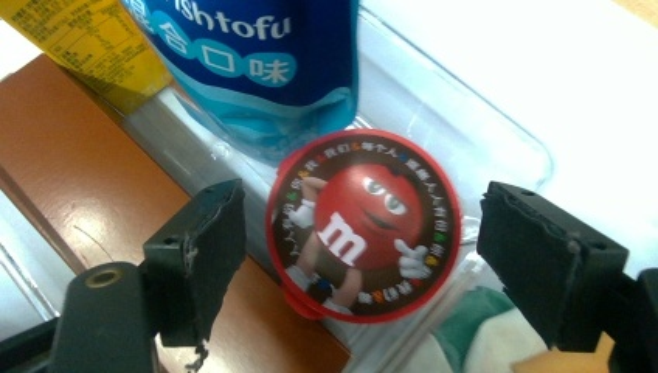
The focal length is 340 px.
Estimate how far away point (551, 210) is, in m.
0.08
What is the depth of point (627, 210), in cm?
19.2
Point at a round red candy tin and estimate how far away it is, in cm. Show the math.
Position in the image: (363, 227)
Opposite edges: (363, 129), (363, 322)
Span in the image = 322 - 129 = 193 px
Real span ≈ 4.9 cm
Depth = focal length * real span / span in the image = 340 * 4.9 / 193 = 8.6 cm
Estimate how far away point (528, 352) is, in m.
0.14
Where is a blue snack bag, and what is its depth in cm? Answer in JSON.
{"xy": [259, 55], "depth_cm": 9.0}
